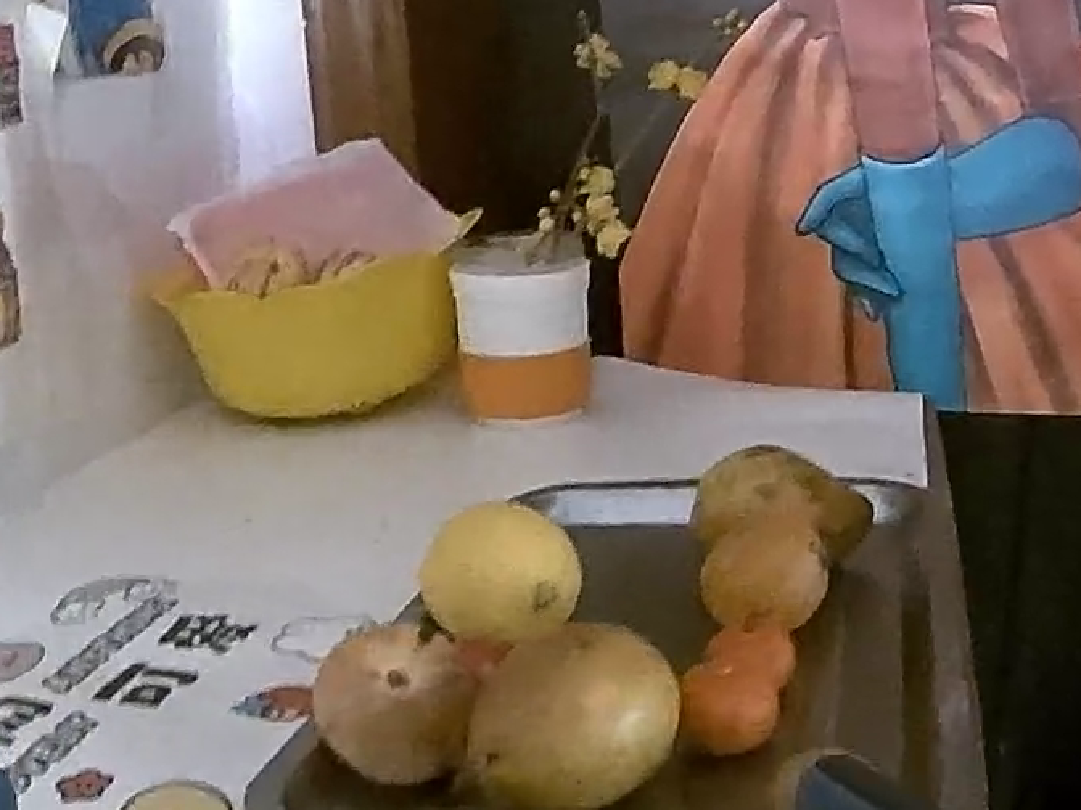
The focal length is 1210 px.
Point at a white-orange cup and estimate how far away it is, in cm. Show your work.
Location: (520, 294)
Edge pixels: (521, 237), (521, 421)
Size in the image = 421 - 237 = 184 px
Actual size ≈ 11.1 cm
Distance = focal length × actual size / size in the image = 1210 × 11.1 / 184 = 73.0 cm
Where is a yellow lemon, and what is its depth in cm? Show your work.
Location: (502, 571)
Edge pixels: (420, 572), (581, 572)
Size in the image = 581 - 420 = 161 px
Actual size ≈ 5.9 cm
Distance = focal length × actual size / size in the image = 1210 × 5.9 / 161 = 44.3 cm
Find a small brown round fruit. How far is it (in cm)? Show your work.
Location: (394, 693)
Edge pixels: (373, 781), (410, 626)
Size in the image = √((410 - 373)² + (781 - 626)²) = 159 px
Actual size ≈ 4.8 cm
Distance = focal length × actual size / size in the image = 1210 × 4.8 / 159 = 36.5 cm
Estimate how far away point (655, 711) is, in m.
0.32
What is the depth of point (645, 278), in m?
1.04
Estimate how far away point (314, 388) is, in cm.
73.5
